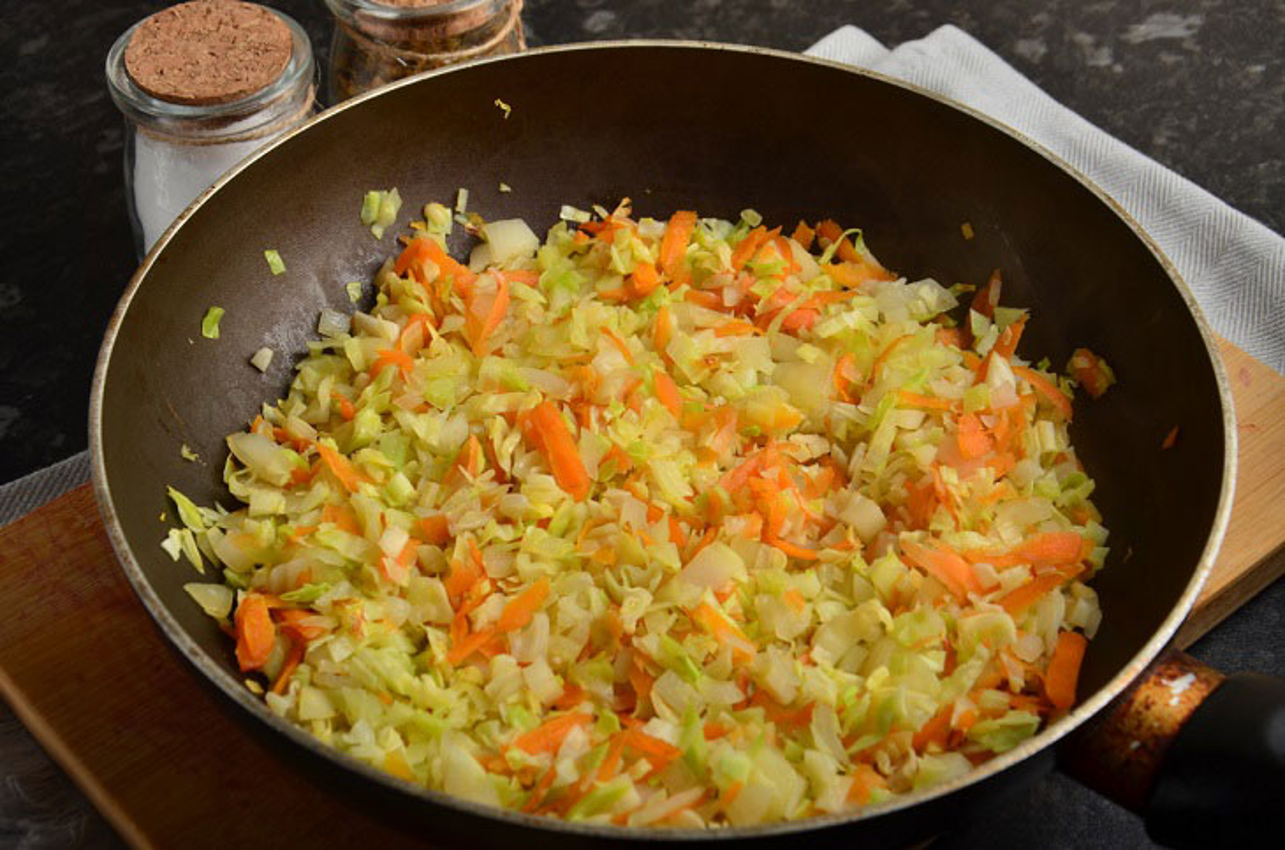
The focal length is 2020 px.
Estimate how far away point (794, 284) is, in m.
0.554
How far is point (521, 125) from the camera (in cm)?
57.0
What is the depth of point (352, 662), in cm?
46.2
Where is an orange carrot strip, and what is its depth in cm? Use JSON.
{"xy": [560, 451], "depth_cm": 49.9}
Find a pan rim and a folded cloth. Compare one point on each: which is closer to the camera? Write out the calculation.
Pan rim: at (634, 831), depth ≈ 39.6 cm
Folded cloth: at (1111, 164), depth ≈ 63.8 cm
Compare the depths: 39.6 < 63.8
Answer: pan rim
